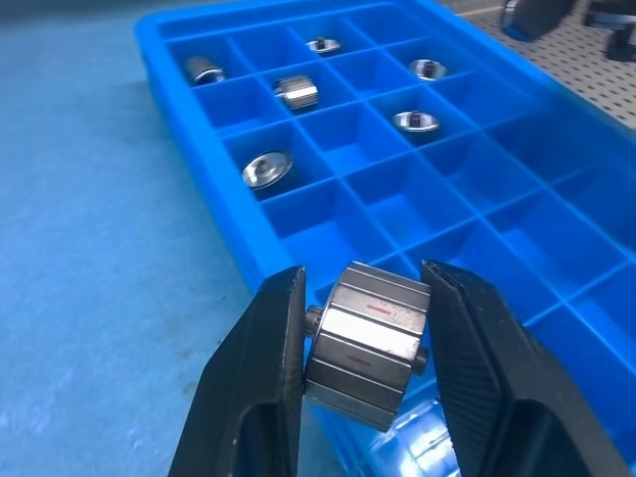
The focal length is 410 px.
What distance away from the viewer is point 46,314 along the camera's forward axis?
0.686 feet

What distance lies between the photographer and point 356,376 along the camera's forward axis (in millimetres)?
84

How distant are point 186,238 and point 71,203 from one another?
0.085 meters

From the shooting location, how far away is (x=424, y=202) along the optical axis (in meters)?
0.242

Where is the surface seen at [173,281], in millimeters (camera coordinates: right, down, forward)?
(-80, 24, 223)

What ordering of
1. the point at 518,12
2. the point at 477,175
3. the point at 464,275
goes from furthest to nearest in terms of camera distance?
1. the point at 477,175
2. the point at 518,12
3. the point at 464,275

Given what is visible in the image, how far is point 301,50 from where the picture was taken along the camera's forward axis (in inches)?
12.10

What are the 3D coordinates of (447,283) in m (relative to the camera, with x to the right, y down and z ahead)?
(0.028, 0.010, 0.086)

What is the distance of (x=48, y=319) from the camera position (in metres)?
0.208

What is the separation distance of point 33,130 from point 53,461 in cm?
24.4

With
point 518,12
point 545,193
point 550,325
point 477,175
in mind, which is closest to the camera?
point 518,12

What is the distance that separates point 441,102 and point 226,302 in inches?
7.55

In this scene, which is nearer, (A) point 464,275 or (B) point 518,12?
(A) point 464,275

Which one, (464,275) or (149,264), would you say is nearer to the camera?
(464,275)

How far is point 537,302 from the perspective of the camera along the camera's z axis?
191 mm

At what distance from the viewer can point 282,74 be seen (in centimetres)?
28.3

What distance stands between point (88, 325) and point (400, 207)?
0.188 metres

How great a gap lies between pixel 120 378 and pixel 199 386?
15.1 centimetres

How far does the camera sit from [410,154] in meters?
0.238

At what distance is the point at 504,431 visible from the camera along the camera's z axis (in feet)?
0.194

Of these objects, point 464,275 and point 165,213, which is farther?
point 165,213

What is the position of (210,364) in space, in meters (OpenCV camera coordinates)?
(-0.019, 0.022, 0.069)

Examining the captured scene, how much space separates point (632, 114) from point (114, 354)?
0.449 m
